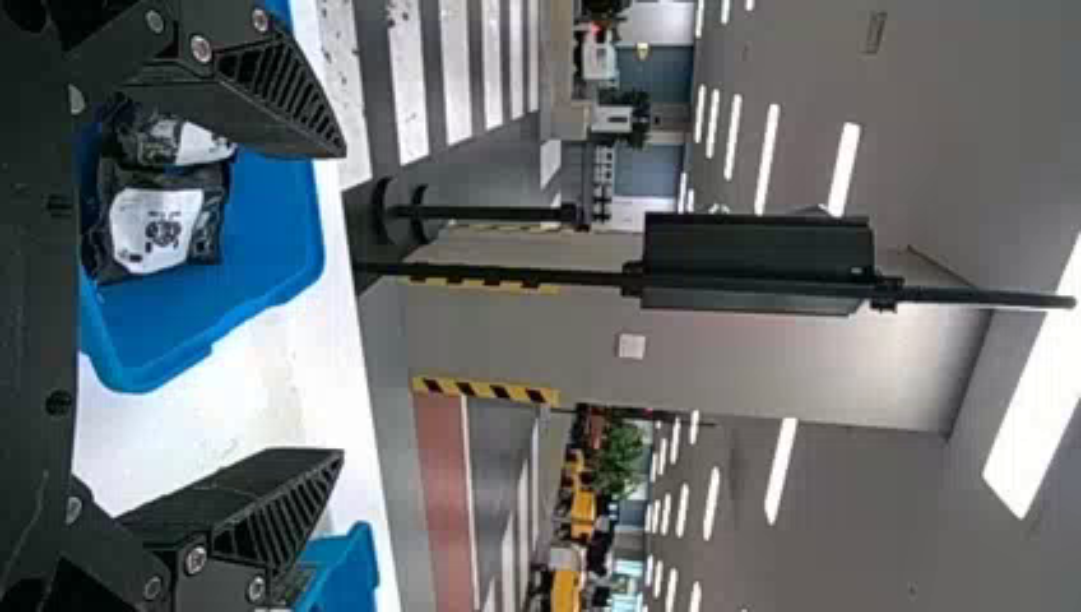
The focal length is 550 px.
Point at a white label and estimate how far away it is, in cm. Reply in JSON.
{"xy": [151, 215], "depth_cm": 36.4}
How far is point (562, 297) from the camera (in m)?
2.672
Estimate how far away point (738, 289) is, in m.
1.744
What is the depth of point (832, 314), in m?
1.849
